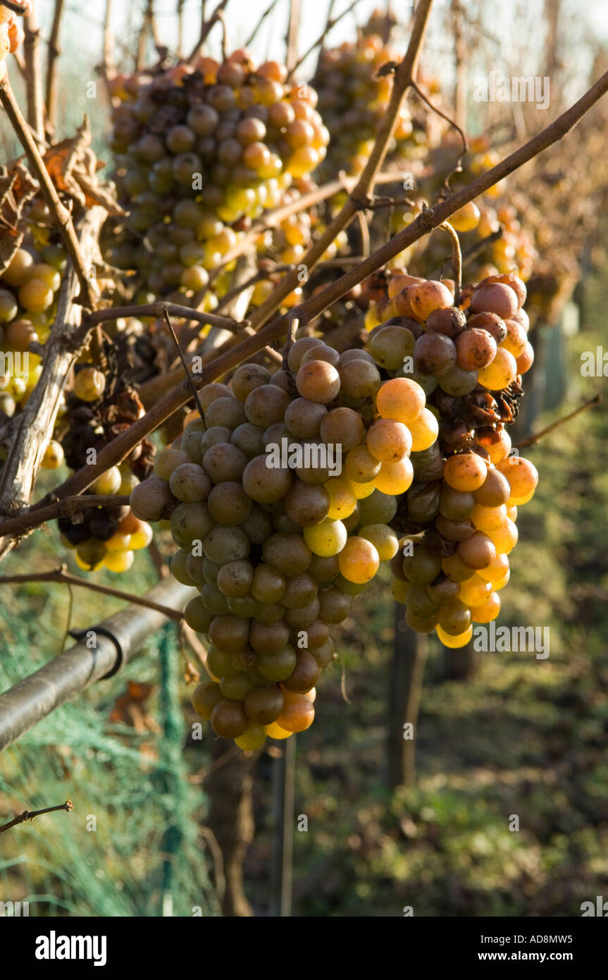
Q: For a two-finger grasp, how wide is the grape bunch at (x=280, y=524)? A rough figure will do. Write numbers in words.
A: ten centimetres
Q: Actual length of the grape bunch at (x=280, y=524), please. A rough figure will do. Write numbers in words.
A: fifteen centimetres
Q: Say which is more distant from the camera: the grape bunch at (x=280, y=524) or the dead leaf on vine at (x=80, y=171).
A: the dead leaf on vine
